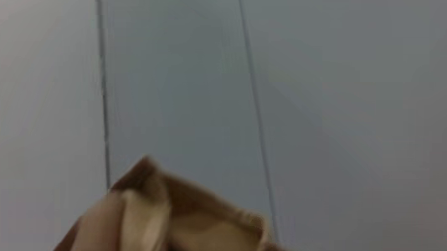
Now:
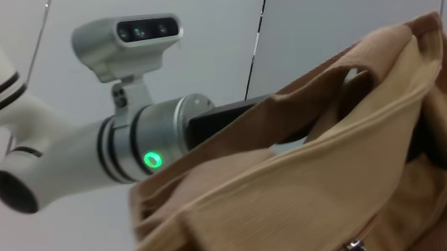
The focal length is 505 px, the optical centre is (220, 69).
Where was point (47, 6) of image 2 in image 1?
out of view
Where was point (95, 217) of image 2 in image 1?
out of view
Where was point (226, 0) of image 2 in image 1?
[59, 111]
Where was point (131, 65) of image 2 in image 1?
out of view
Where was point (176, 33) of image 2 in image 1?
out of view
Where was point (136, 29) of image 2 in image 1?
out of view
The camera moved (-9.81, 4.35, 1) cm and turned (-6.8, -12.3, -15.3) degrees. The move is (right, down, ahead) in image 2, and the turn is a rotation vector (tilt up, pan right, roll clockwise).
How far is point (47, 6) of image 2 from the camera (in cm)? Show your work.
Same point in image 1: out of view, so can't triangulate
Depth ~ 81.7 cm
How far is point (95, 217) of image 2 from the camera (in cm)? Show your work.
Same point in image 1: out of view, so can't triangulate
Depth ~ 84.9 cm
